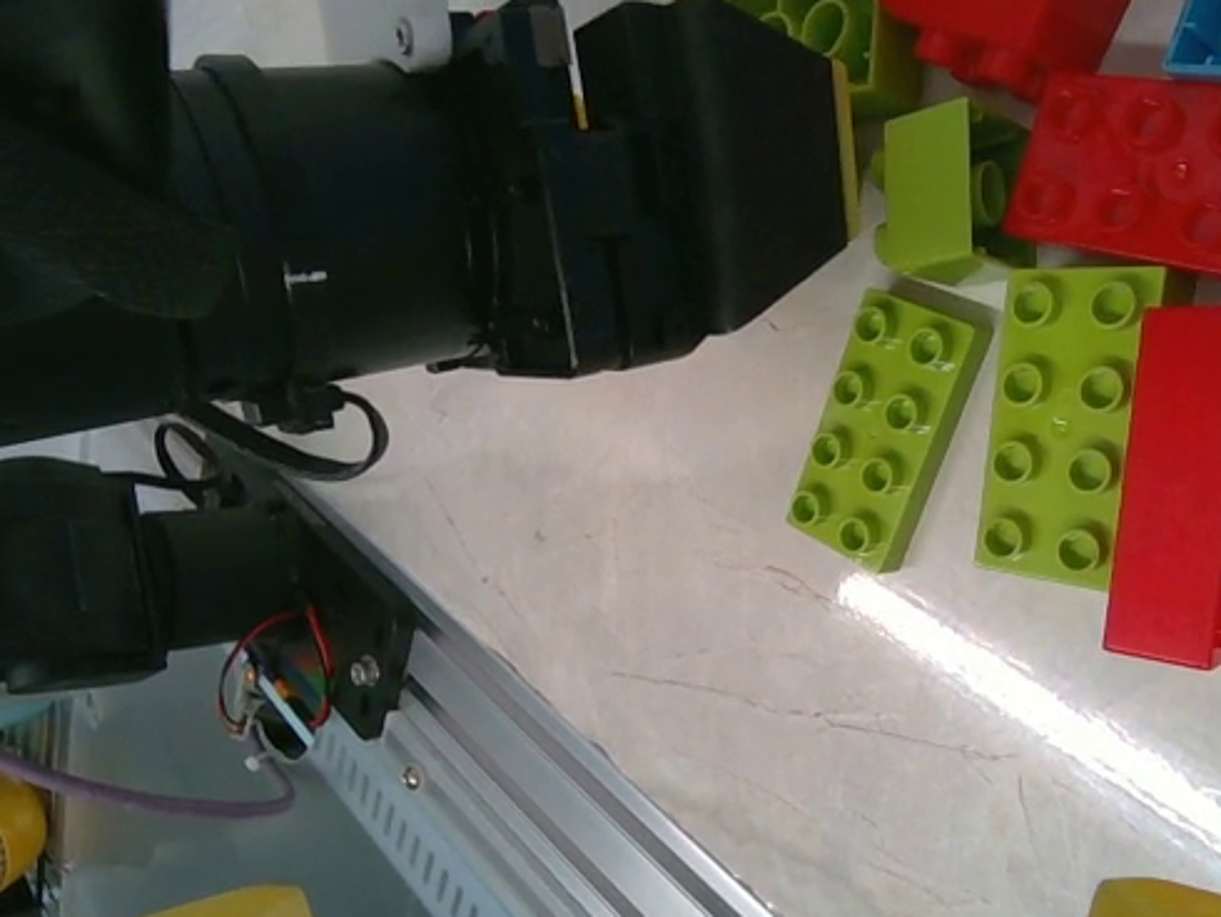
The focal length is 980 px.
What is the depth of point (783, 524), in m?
0.272
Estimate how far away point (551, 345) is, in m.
0.178
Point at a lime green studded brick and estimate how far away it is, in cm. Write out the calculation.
Position in the image: (910, 360)
Endpoints: (840, 548), (928, 313)
Size in the image = √((928 − 840)² + (548 − 313)²) = 251 px
Physical size ≈ 6.0 cm
Depth = focal length × physical size ÷ size in the image = 980 × 6.0 ÷ 251 = 23.4 cm
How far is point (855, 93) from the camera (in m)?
0.220
